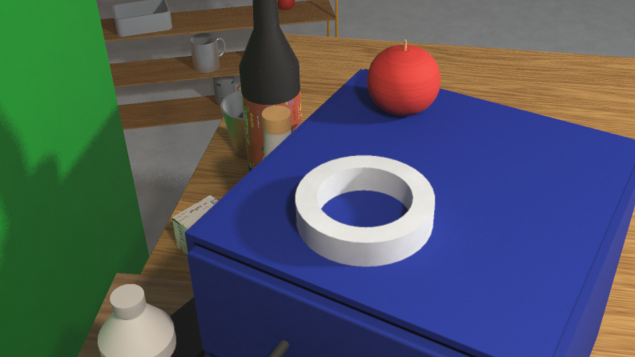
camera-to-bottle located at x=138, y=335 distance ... 69.5 cm
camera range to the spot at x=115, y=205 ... 168.2 cm
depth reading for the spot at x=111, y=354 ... 69.9 cm
